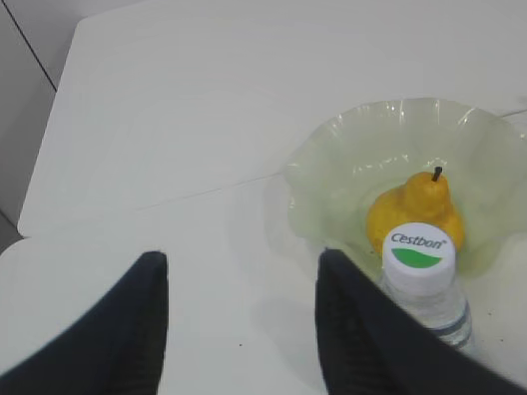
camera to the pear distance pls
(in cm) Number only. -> 38.0
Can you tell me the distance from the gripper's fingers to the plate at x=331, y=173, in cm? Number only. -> 38.2
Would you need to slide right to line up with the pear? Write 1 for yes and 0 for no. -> 1
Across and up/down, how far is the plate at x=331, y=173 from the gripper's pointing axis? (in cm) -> 9.5 right; 11.8 down
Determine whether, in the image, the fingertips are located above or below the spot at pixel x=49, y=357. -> above
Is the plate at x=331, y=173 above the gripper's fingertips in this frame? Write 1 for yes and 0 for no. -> 1
